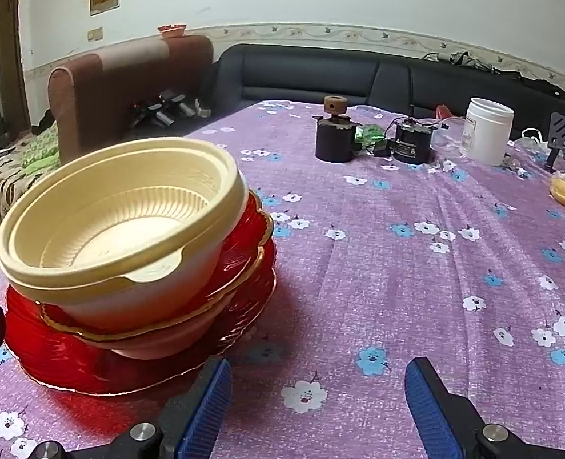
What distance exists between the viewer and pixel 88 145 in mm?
1260

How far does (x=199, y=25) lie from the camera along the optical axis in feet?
6.03

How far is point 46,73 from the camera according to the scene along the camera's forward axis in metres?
2.39

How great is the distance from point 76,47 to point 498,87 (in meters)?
2.87

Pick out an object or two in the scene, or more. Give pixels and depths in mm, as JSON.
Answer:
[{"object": "wide red plate", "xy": [53, 360], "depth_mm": 180}, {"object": "white jar", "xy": [488, 131], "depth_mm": 502}, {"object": "dark grinder", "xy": [334, 133], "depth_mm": 486}, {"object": "purple flowered tablecloth", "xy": [436, 276], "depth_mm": 289}]

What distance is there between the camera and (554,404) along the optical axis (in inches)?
6.53

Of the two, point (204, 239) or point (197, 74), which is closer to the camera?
point (204, 239)

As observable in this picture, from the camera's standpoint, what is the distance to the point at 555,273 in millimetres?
290

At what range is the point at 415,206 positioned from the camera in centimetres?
39.0

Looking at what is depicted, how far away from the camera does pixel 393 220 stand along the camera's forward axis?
0.37m

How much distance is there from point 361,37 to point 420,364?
1.87 meters

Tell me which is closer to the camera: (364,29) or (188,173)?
(188,173)

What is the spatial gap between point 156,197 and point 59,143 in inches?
54.06

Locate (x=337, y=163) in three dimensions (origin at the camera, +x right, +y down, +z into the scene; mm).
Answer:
(79, -97, 504)

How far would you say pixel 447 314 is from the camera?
249mm

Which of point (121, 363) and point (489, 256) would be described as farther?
point (489, 256)

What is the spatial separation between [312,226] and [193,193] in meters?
0.15

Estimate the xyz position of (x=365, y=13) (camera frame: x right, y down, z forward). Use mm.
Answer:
(390, -1128, 1532)
